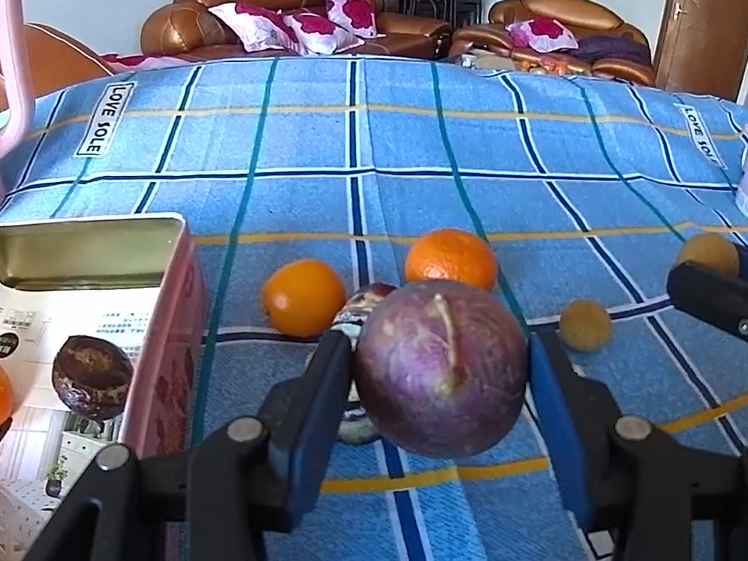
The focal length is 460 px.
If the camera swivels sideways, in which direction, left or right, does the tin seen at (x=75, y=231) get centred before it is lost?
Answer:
left
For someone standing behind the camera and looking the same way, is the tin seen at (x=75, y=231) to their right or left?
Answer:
left
